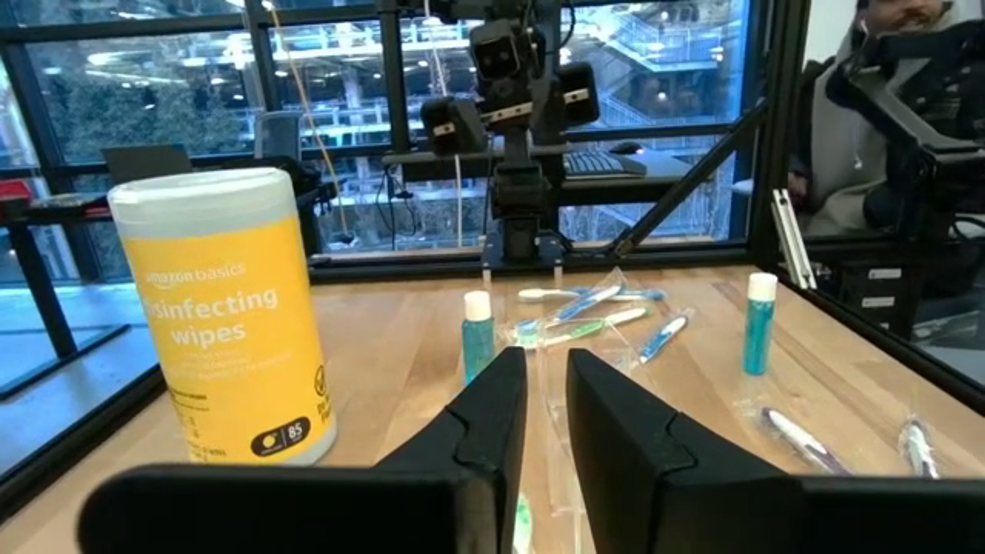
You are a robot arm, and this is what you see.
If the yellow cylindrical canister stays put and the white cap at (761, 293) is nudged sideways toward it, is the white cap at (761, 293) nudged right or left? Left
Which direction, left or right, do you sweep the white cap at (761, 293) to get it farther from the gripper, as the camera sees it? Right
Would you disagree or agree that, from the camera's view, the yellow cylindrical canister is not on the gripper's right? Agree
